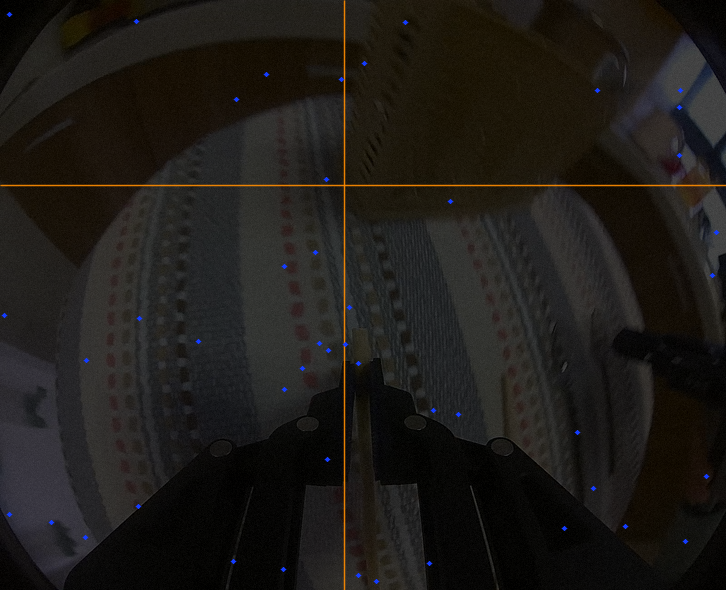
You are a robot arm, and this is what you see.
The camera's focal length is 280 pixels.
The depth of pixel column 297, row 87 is 0.26 meters.
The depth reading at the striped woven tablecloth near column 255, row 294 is 0.15 meters.
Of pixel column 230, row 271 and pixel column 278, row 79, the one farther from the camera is pixel column 278, row 79.
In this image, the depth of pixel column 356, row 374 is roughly 0.13 meters.
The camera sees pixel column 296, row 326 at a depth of 0.15 meters.
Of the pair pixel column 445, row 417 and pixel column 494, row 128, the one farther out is pixel column 445, row 417.
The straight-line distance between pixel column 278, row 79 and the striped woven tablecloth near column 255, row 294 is 0.27 meters.
